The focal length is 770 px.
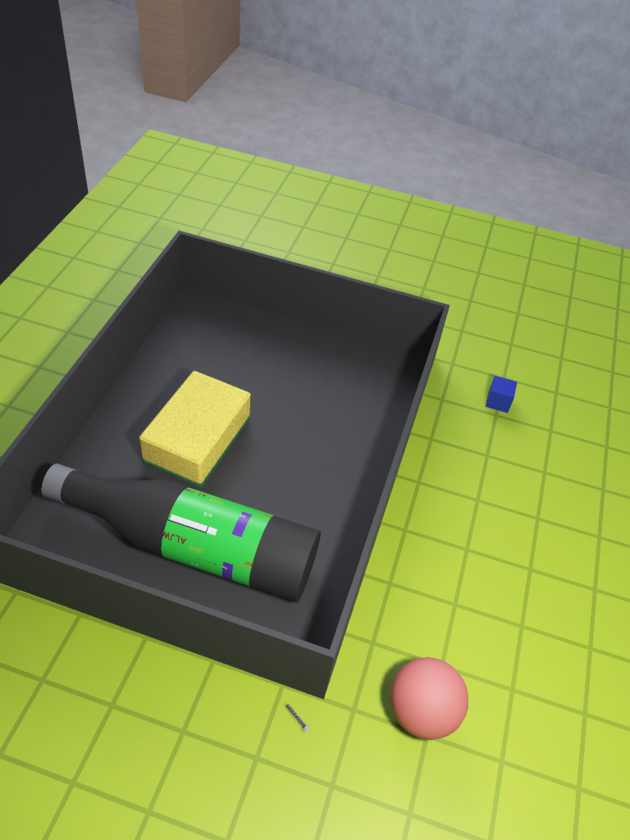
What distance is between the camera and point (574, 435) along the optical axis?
0.784 m

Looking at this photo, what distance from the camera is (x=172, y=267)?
83.0 centimetres

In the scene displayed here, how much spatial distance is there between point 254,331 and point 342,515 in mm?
251

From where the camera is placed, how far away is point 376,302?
2.646 feet

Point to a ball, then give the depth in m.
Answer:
[429,698], 0.536 m

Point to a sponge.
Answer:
(195, 428)

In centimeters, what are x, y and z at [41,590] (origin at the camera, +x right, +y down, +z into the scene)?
(-21.5, 13.4, 60.7)

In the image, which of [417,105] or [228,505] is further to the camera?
[417,105]

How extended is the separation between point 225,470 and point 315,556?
0.126m

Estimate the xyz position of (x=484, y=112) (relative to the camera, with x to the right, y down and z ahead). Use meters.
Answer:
(0.643, -1.166, 2.924)

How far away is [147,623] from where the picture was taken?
58.7cm

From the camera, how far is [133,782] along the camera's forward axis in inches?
21.07

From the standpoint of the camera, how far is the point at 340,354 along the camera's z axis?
2.714 ft

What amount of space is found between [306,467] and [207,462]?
0.315 ft

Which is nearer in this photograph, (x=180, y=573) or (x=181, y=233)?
(x=180, y=573)

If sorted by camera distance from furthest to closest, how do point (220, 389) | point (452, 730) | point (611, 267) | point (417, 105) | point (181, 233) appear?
point (417, 105)
point (611, 267)
point (181, 233)
point (220, 389)
point (452, 730)

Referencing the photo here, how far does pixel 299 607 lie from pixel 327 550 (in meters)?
0.060

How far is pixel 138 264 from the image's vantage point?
90.2 cm

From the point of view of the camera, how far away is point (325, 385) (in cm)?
79.5
